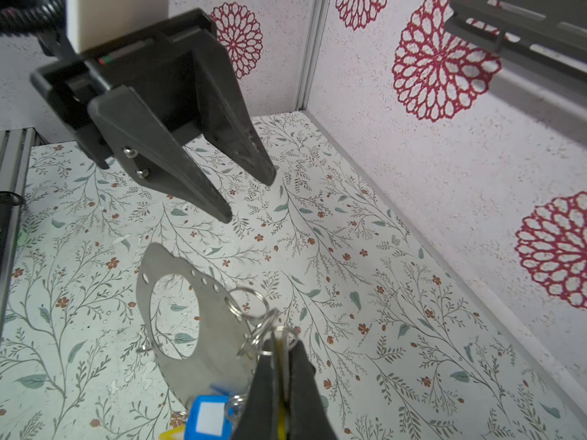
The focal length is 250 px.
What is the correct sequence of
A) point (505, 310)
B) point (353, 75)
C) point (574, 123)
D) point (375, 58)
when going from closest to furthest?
point (574, 123)
point (505, 310)
point (375, 58)
point (353, 75)

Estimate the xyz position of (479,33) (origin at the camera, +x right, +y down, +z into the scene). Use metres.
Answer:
(0.240, -0.227, 0.322)

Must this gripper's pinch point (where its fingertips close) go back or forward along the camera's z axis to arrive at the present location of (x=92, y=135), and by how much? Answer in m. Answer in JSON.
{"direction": "forward", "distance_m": 0.039}

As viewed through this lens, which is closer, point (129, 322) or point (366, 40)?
point (129, 322)

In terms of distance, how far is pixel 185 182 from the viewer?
0.422 ft

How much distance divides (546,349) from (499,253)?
0.163 m

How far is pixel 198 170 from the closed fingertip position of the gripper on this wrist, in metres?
0.092

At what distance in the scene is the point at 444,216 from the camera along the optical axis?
539 millimetres

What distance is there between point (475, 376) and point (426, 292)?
0.432 ft

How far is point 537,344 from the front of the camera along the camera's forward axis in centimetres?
45.1

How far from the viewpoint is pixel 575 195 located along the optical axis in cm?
36.6

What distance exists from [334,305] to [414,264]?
202mm

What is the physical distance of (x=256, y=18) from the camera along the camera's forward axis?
61.6cm

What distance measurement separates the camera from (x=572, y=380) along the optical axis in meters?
0.423

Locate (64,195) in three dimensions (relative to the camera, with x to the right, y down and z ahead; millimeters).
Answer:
(-444, -44, 459)

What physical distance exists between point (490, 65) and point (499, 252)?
30.3 centimetres

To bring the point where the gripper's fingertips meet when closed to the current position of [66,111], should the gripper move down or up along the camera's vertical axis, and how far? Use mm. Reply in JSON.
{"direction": "up", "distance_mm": 99}

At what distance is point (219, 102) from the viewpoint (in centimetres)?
13.9

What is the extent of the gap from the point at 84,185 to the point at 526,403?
0.845m

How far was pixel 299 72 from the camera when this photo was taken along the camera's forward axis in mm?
780

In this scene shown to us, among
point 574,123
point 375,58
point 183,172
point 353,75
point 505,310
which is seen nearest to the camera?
point 183,172

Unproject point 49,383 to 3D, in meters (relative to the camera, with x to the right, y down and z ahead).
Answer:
(-0.303, 0.189, 0.298)

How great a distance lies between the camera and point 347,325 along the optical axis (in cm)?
40.9

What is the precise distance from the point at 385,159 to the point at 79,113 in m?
0.618

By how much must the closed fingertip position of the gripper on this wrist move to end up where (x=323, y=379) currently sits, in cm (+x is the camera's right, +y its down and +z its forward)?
(4.6, 16.4, 26.2)

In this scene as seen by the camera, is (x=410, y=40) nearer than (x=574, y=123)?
No
